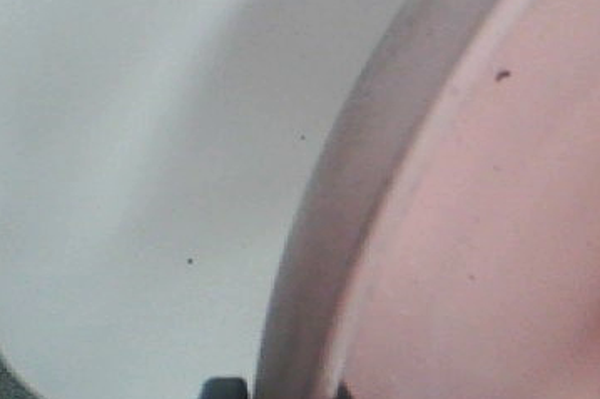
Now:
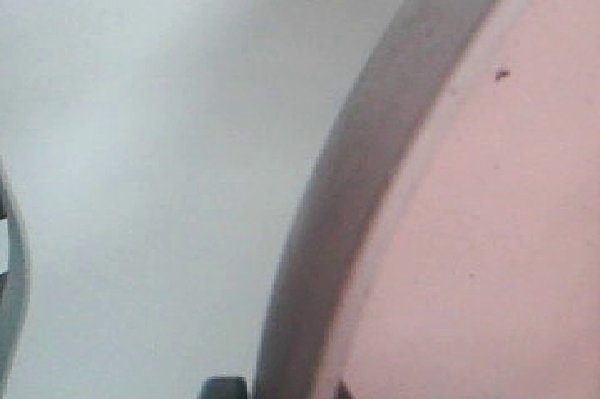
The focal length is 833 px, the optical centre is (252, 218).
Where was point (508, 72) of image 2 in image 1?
moved
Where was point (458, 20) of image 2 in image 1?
moved
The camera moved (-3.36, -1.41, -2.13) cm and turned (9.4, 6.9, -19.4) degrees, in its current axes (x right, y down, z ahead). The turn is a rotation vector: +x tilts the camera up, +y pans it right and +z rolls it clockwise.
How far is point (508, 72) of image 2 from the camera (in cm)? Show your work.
Same point in image 1: it moved, so can't triangulate
Depth by eye: about 11.0 cm
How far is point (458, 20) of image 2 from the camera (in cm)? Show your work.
Same point in image 1: it moved, so can't triangulate
Depth by eye: about 8.2 cm
